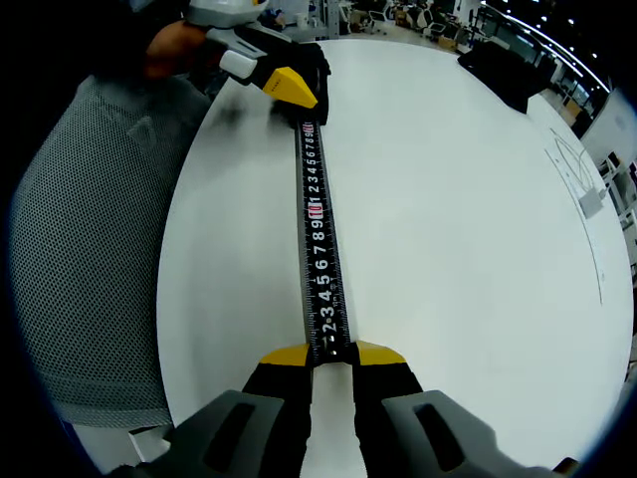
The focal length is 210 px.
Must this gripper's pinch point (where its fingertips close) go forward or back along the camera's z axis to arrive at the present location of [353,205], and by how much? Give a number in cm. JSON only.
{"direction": "forward", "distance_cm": 3.4}

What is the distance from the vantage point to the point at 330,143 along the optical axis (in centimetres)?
18.7

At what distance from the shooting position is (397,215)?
155 mm

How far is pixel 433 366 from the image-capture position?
4.44 inches

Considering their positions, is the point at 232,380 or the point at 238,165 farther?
the point at 238,165

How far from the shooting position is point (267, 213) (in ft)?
0.531

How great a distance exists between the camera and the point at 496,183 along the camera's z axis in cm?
16.4

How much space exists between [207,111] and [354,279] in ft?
1.133

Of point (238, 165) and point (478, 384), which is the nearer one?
point (478, 384)

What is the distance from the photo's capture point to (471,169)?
0.171m

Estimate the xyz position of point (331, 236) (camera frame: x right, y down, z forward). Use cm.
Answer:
(0.3, -0.5, 14.1)

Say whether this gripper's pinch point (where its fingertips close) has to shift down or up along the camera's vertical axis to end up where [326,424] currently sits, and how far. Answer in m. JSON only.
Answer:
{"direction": "down", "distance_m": 0.058}

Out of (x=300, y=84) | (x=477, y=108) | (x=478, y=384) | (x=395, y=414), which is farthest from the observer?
(x=477, y=108)

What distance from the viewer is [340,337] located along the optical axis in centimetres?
11.4

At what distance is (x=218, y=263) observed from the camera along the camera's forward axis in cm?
14.9

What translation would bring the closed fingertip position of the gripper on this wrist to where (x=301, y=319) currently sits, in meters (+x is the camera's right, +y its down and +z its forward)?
(-0.021, -0.013, 0.006)

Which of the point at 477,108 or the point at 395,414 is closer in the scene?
the point at 395,414

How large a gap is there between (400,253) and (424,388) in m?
0.100

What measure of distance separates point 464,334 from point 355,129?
0.209 meters

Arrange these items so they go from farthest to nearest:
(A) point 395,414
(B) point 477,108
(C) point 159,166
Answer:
(B) point 477,108 → (C) point 159,166 → (A) point 395,414

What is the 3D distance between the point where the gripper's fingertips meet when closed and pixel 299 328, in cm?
2.4

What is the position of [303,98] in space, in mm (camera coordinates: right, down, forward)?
(-21, -127, 151)

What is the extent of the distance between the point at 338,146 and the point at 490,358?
0.745ft

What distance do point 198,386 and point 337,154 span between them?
0.230 m

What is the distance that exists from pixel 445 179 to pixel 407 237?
7.6 cm

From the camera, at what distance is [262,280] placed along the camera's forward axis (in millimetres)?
142

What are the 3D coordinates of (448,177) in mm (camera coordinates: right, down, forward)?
(113, -62, 167)
